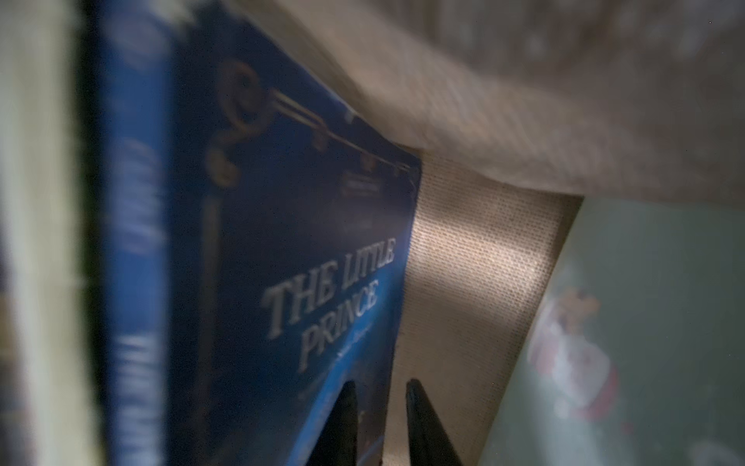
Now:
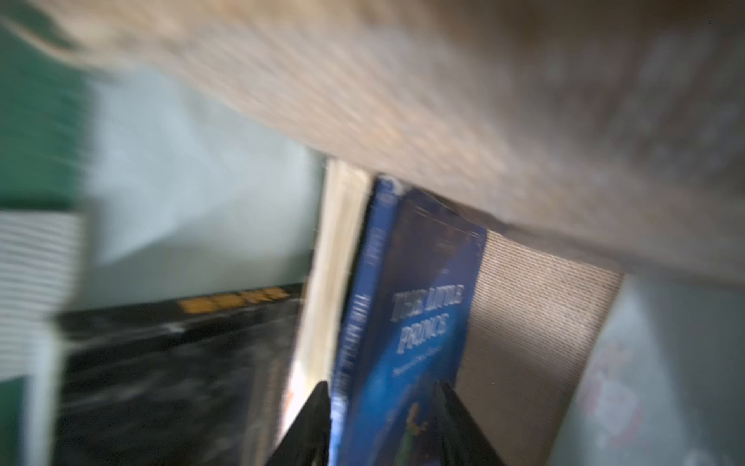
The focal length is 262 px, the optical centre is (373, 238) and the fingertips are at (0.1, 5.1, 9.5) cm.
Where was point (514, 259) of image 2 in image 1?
[455, 197]
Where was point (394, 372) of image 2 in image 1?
[297, 400]
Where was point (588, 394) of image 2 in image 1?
[542, 349]
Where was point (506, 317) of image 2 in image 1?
[448, 270]
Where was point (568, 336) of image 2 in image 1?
[517, 282]
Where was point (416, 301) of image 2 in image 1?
[320, 283]
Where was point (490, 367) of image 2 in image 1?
[433, 328]
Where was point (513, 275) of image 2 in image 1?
[454, 217]
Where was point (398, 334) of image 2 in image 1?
[295, 347]
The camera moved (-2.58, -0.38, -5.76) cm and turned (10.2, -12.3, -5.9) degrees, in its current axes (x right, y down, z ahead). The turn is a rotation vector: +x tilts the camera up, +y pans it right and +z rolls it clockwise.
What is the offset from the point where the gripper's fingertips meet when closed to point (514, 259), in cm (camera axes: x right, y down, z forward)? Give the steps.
Same point in image 1: (455, 197)
Lens distortion: small
With the camera's turn undone = (455, 197) rotated by (-10.2, 12.3, 5.9) degrees = (523, 255)
Parallax in x = 523 − 514 = 9 px, too small to triangulate
Estimated depth ≈ 20.4 cm
Right of the camera = (x − centre x) × depth / focal length = (514 − 373) × 20.4 / 262 = 11.0 cm
Down from the camera = (y − centre y) × depth / focal length = (259 − 238) × 20.4 / 262 = 1.6 cm
Offset = (right, down, depth) − fingertips = (11.0, 1.6, 20.4) − (0.1, 5.1, 9.5) = (10.9, -3.5, 10.9) cm
Would closing now pinch that exact spot? no
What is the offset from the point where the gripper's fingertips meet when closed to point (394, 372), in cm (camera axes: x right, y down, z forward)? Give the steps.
Same point in image 1: (297, 400)
Lens distortion: small
With the camera's turn undone = (297, 400) rotated by (-10.2, 12.3, 5.9) degrees = (329, 456)
Parallax in y = 456 − 372 = 84 px
Pixels from centre = 456 − 238 = 218 px
Depth = (focal length × move down − pixels from centre × move ahead) / parallax = (262 × (-0.38) − 218 × (-5.76)) / 84 = (-99.56 − (-1255.68)) / 84 = 1156.12 / 84 = 13.8 cm
Right of the camera ≈ 1.1 cm
Down from the camera ≈ 6.6 cm
Offset = (right, down, depth) − fingertips = (1.1, 6.6, 13.8) − (0.1, 5.1, 9.5) = (1.0, 1.5, 4.3) cm
Would closing now pinch that exact spot? no
